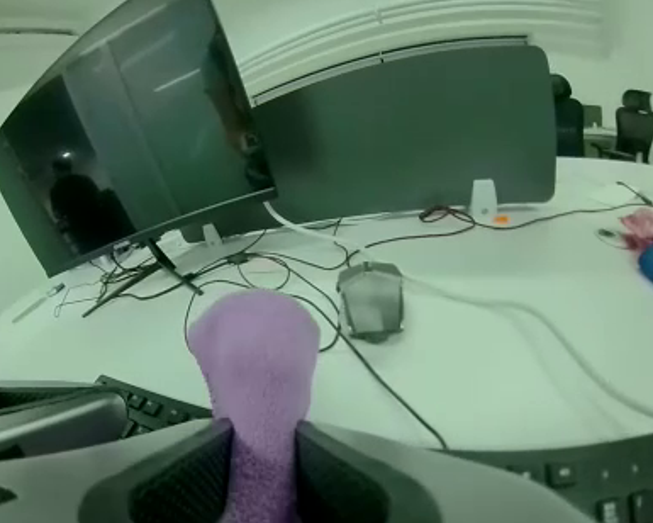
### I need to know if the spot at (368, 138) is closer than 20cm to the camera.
no

